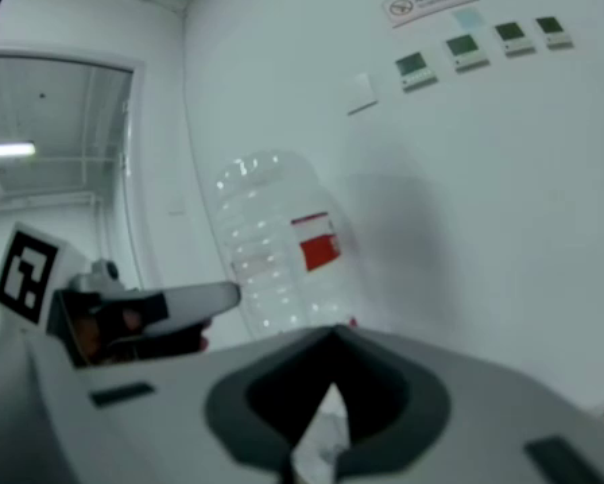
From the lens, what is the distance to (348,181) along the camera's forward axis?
49.8cm

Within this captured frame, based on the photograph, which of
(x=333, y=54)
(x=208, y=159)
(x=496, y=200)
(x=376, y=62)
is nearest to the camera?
(x=496, y=200)

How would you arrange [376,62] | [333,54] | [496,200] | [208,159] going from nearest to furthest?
[496,200] < [376,62] < [333,54] < [208,159]

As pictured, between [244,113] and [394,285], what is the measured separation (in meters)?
0.783

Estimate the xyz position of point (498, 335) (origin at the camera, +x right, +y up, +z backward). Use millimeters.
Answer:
(445, -229, -324)

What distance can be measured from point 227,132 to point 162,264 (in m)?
0.680

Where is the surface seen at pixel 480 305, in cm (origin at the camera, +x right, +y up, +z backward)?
(39.6, -15.2, -34.7)

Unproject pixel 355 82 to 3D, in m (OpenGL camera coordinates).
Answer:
(0.129, 0.418, -0.432)

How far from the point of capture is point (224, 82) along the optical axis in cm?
75.1

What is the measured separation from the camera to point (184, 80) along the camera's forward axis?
1006mm

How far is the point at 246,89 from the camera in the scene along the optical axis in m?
0.673

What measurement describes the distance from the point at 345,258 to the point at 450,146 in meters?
0.376

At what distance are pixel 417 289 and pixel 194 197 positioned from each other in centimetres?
102.7

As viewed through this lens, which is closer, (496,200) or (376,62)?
(496,200)

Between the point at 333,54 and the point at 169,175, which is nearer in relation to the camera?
the point at 333,54

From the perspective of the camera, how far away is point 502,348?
31.8 centimetres

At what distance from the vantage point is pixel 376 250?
484mm

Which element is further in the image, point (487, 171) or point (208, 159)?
point (208, 159)

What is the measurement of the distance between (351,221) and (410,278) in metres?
0.206

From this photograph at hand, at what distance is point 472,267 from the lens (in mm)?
351

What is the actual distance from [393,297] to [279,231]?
335mm

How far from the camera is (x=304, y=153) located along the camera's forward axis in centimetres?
56.3

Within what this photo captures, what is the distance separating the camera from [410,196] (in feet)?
1.351
